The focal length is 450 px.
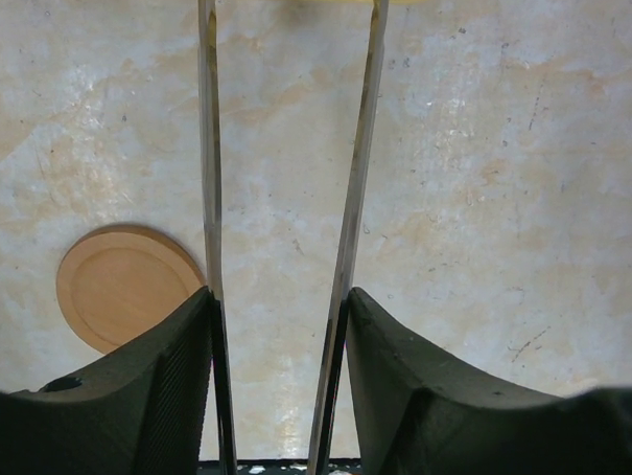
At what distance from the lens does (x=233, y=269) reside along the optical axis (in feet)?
0.856

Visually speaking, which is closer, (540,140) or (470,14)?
(470,14)

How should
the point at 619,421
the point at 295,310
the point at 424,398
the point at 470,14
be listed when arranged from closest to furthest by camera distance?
the point at 619,421 < the point at 424,398 < the point at 470,14 < the point at 295,310

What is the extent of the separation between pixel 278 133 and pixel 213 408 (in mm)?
192

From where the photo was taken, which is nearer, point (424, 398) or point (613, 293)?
point (424, 398)

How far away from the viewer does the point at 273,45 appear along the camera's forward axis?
0.215 m

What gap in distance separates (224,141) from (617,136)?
0.202 m

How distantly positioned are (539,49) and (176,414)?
22.8 centimetres

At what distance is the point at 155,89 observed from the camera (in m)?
0.219

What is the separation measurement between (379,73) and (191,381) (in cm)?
17.6

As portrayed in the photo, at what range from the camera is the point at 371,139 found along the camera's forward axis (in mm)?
235

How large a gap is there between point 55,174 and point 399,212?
0.617ft

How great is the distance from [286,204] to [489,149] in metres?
0.109

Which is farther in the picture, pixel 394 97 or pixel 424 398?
pixel 394 97

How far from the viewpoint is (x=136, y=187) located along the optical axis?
23.8 cm

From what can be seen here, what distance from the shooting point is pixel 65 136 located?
22.5 centimetres

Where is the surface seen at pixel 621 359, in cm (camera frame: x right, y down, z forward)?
(19.3, 7.7, 30.0)

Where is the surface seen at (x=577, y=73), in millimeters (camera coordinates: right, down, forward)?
(126, -79, 228)

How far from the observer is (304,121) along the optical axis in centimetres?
23.0

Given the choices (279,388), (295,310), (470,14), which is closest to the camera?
(470,14)

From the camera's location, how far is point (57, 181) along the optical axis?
234mm

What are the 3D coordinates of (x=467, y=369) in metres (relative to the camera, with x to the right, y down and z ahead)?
(0.028, 0.025, 0.086)

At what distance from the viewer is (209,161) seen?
0.771 feet
